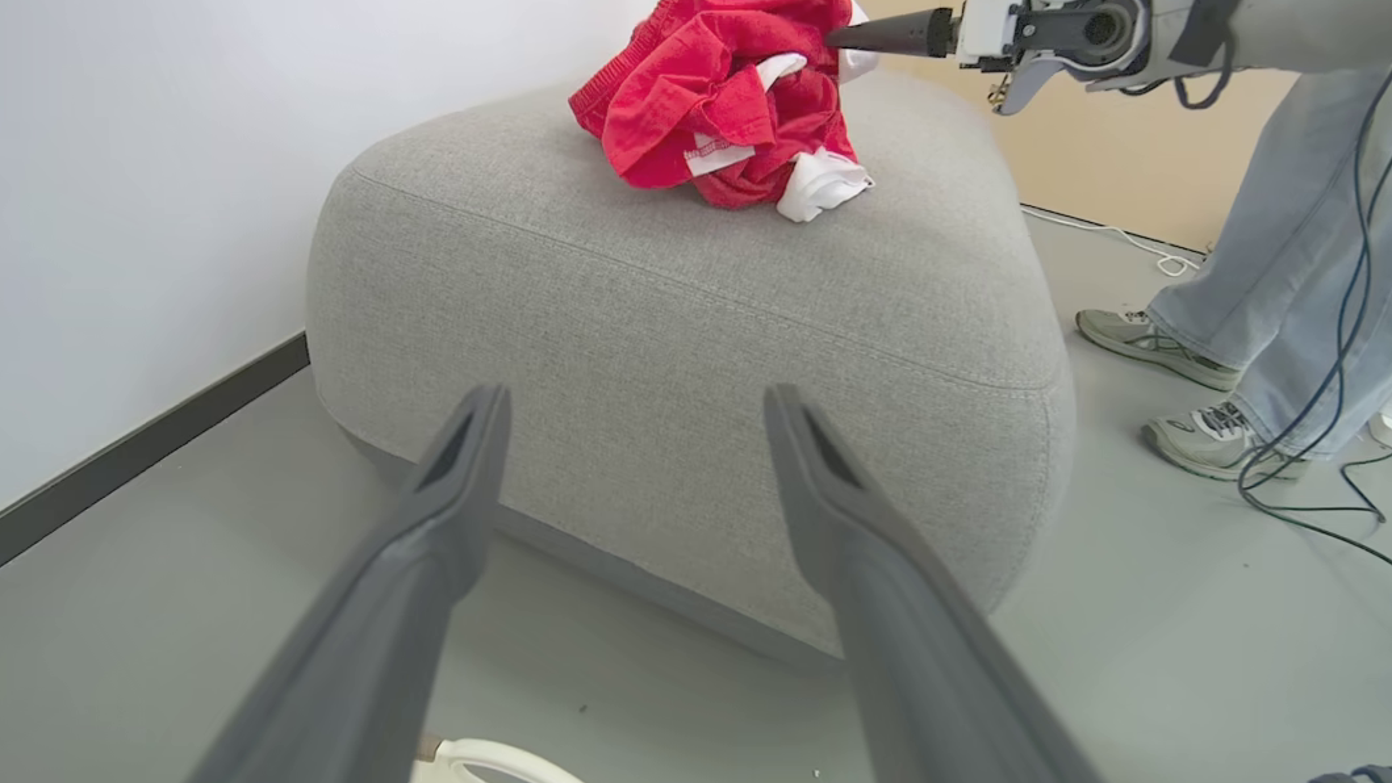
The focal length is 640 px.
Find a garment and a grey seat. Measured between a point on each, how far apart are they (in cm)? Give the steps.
Garment: at (706, 108), depth ≈ 37.6 cm
Grey seat: at (554, 281), depth ≈ 39.3 cm
Difference in the image plane ≈ 13.6 cm
Depth difference = 39.3 − 37.6 = 1.7 cm
Distance = √(difference in the image plane² + depth difference²) = √(13.6² + 1.7²) = 13.7 cm
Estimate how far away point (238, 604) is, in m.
0.484
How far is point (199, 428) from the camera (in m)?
0.622
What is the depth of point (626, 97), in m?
0.383
